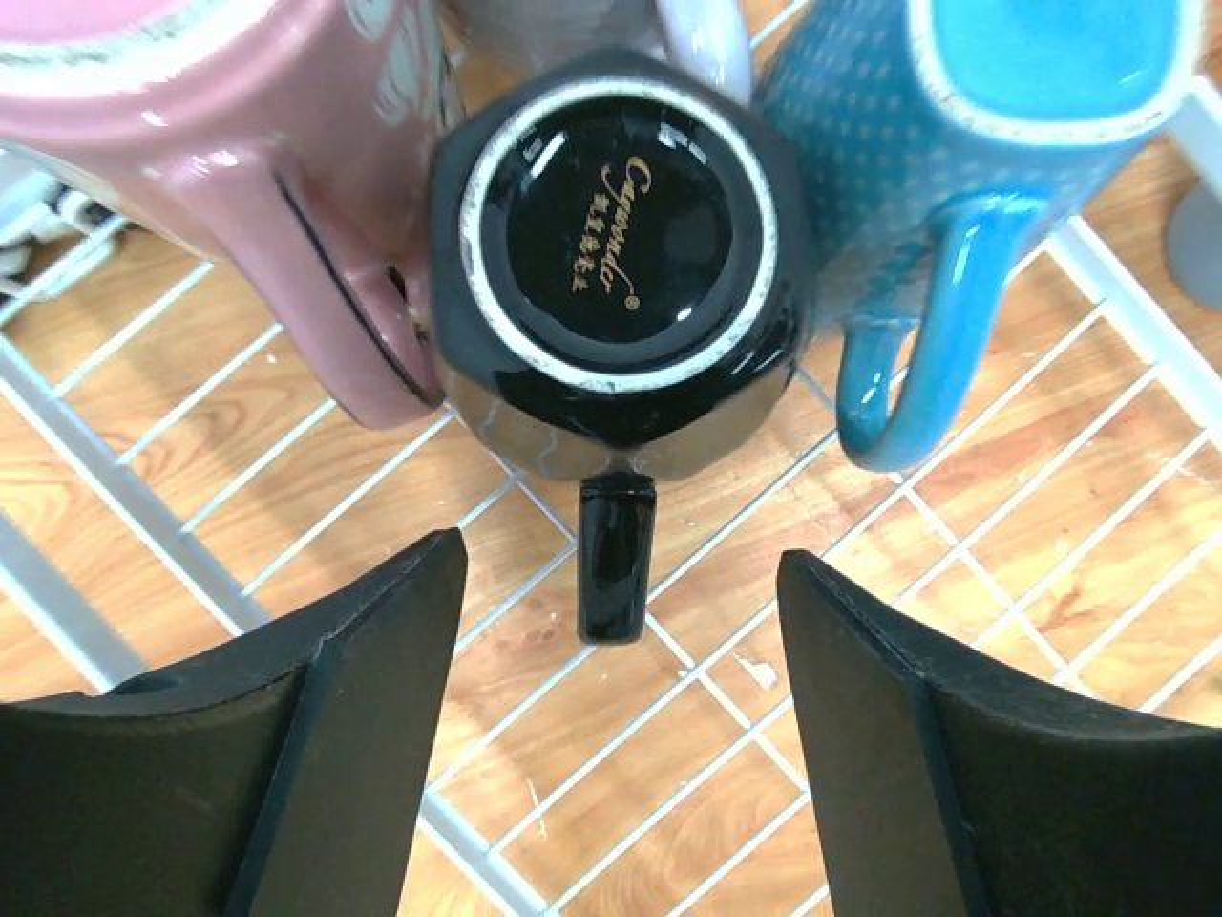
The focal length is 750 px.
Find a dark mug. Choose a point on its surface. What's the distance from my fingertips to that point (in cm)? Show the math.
Where the fingertips would meet: at (619, 558), depth ≈ 14.9 cm
Dark mug: at (621, 329), depth ≈ 11.0 cm
Ahead = object depth − fingertip depth = 11.0 − 14.9 = -3.9 cm
Right of the fingertips ≈ 0.1 cm
Down from the fingertips ≈ -3.9 cm
Total distance = √(ahead² + right² + down²) = √((-3.9)² + 0.1² + (-3.9)²) = 5.5 cm
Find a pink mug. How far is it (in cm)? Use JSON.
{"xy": [264, 132], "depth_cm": 11.7}
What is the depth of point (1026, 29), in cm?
12.0
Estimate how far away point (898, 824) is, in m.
0.08
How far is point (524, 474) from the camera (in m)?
0.27
